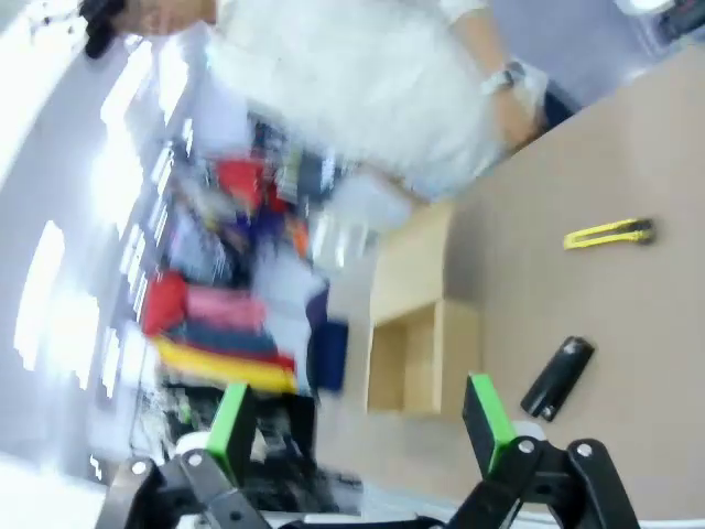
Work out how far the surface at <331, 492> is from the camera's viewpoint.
~275.0 cm.
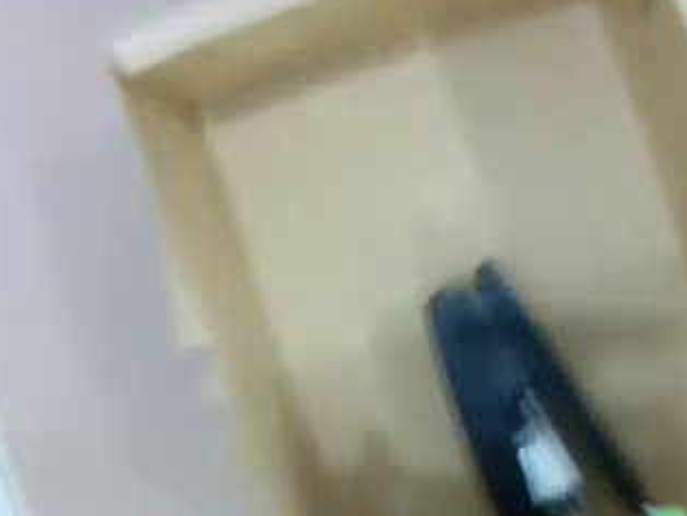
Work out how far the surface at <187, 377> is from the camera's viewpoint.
~34.0 cm.
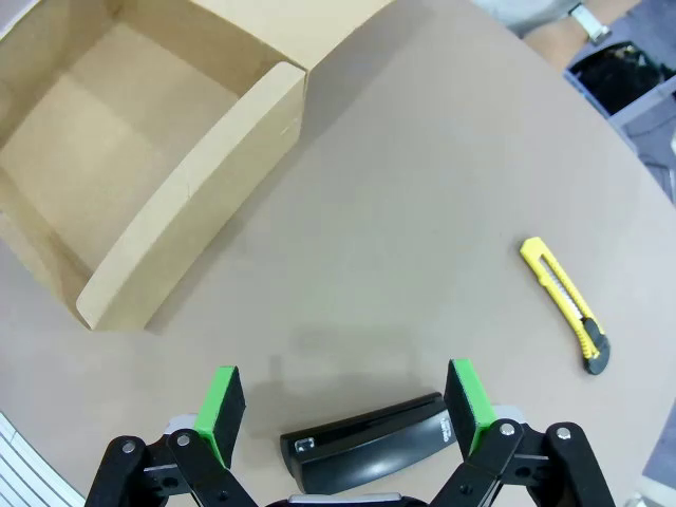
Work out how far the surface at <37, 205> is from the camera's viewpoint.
~23.9 cm.
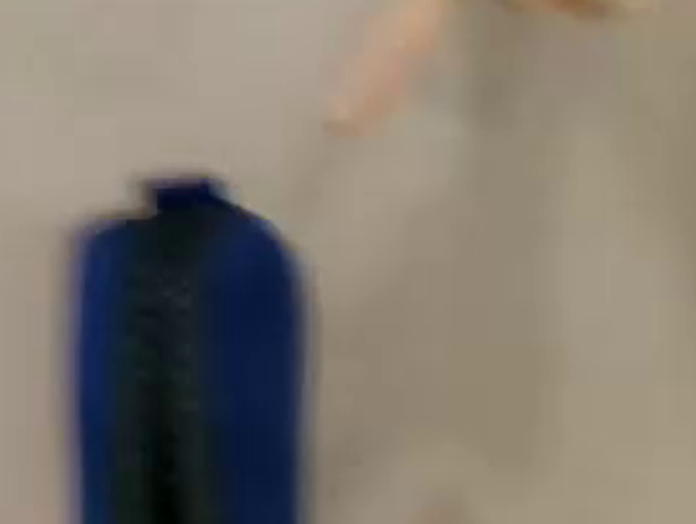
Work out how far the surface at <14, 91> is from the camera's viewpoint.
~39.7 cm.
